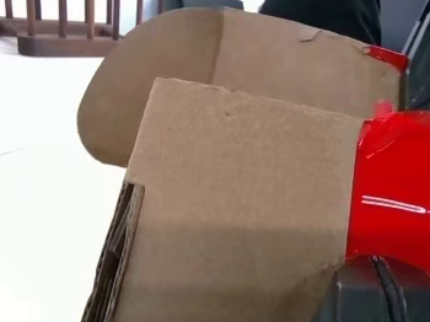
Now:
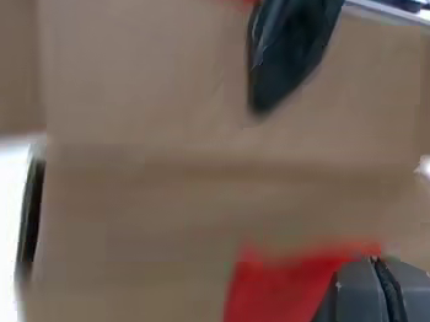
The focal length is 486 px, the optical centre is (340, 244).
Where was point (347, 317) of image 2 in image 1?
on the gripper
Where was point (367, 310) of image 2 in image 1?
on the gripper
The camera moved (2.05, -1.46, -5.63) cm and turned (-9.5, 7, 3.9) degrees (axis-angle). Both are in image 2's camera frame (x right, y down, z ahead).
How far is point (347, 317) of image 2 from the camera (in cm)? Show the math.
In image 1: it moves with the camera, so can't triangulate
Depth ≈ 6.7 cm
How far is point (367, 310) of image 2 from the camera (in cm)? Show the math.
In image 1: it moves with the camera, so can't triangulate
Depth ≈ 6.9 cm
